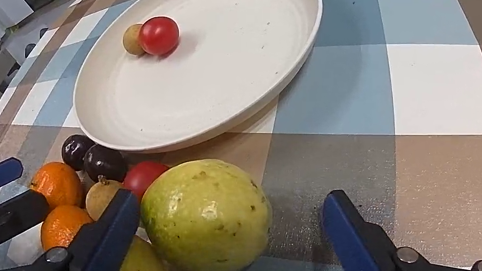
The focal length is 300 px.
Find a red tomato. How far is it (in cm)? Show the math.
Location: (157, 37)
Endpoints: (158, 16), (158, 55)
Size in pixels = 55 - 16 = 39 px
True size ≈ 3.4 cm
Depth = focal length · true size / size in pixels = 300 · 3.4 / 39 = 26.2 cm
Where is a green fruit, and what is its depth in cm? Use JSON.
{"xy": [206, 216], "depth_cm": 11.0}
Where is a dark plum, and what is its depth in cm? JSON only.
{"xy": [103, 161], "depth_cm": 18.9}
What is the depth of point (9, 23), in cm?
285.0
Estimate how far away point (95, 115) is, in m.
0.23
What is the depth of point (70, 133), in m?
0.26
